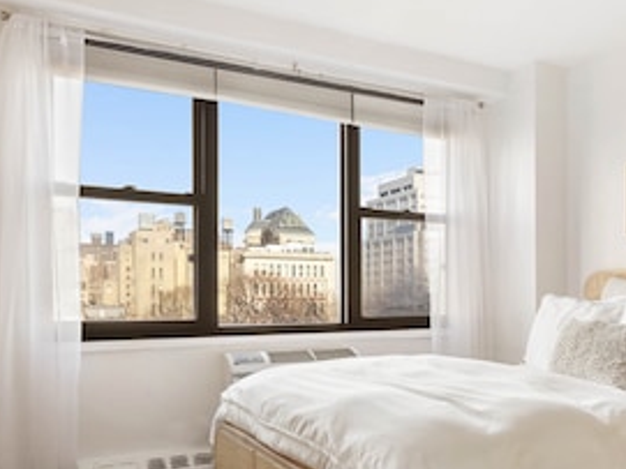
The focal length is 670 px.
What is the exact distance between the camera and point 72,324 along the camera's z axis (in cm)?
336

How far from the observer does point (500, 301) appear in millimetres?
4253

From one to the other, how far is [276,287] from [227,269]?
313 mm

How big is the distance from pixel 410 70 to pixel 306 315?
159 cm

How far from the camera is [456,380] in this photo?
2205 mm

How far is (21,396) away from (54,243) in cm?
70

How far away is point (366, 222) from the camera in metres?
4.34

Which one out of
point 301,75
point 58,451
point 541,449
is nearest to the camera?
point 541,449

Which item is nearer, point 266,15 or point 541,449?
point 541,449

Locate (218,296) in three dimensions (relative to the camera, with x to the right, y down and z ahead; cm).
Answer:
(-50, 36, 391)

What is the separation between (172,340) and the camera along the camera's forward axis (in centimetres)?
369

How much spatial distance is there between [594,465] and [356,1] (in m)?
2.62

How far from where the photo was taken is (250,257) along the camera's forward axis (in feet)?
13.3

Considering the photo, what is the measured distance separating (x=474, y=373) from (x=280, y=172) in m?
2.17

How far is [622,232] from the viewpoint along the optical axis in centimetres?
366

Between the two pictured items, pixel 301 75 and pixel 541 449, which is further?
pixel 301 75

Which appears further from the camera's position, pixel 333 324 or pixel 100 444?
pixel 333 324

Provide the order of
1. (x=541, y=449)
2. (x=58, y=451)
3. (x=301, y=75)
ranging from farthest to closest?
(x=301, y=75)
(x=58, y=451)
(x=541, y=449)

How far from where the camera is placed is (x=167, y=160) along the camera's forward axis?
3.91 m

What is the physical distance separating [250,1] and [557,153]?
6.57 ft

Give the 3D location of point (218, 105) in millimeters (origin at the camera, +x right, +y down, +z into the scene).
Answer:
(-479, -695, 3968)

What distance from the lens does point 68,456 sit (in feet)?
10.8

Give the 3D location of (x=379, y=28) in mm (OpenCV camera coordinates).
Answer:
(393, -1104, 3767)
